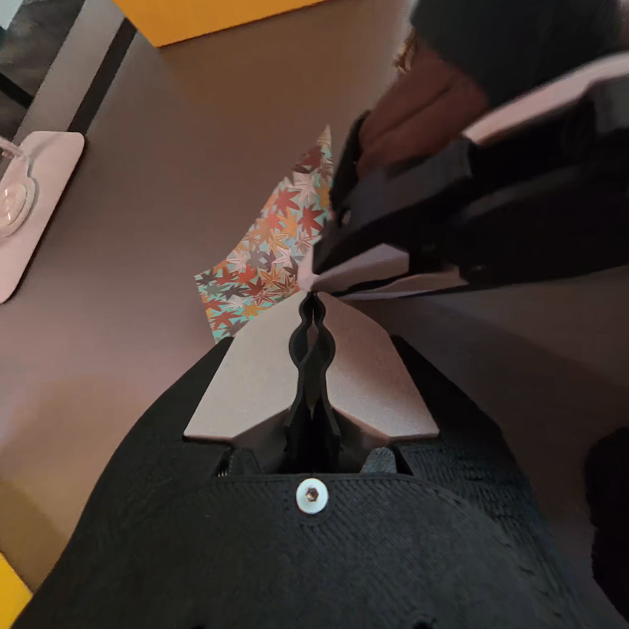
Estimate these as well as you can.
Pixel x=91, y=153 or pixel x=181, y=329: which one is nearer the camera? Answer in a sentence.
Pixel x=181, y=329 is closest.

Which is farther out, pixel x=60, y=243 or pixel x=521, y=74? Tell me briefly.
Looks like pixel x=60, y=243.

Is the separation between pixel x=505, y=350 and the camera under 64 millimetres? Reply YES or NO.
NO.

how far between pixel x=60, y=243 and pixel x=505, y=350
Report lengths in millimetres. Answer in a sentence.
I'd say 428 millimetres.

What's the camera's distance to pixel x=470, y=315? Report lengths in millimetres. Tell me briefly.
About 143 millimetres.

